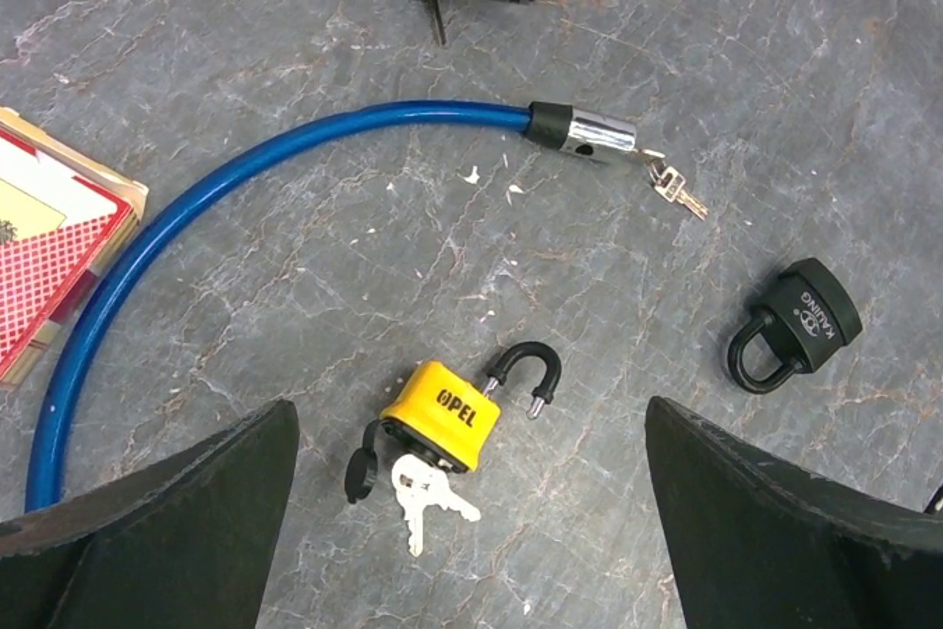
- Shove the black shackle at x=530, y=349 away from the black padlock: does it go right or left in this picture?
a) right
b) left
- b)
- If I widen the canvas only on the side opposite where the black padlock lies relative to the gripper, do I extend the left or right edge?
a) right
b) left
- b)
